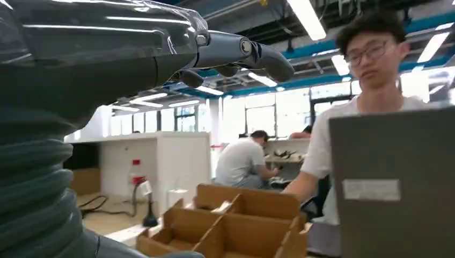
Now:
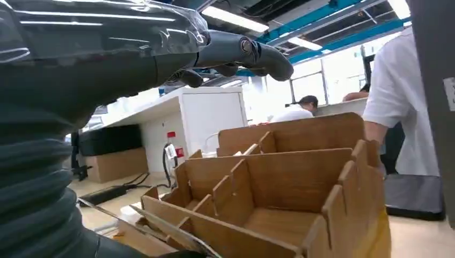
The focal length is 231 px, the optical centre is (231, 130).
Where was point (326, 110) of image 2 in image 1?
[274, 144]
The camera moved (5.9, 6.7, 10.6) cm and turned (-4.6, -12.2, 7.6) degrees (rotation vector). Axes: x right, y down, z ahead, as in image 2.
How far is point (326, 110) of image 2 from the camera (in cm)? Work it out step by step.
Same point in image 1: (274, 144)
Lens distortion: small
Corrected for the turn = (274, 144) rotated by (4.6, 12.2, -7.6) degrees = (328, 116)
Parallax in y = 116 - 110 = 6 px, too small to triangulate
Estimated depth ≈ 266.3 cm
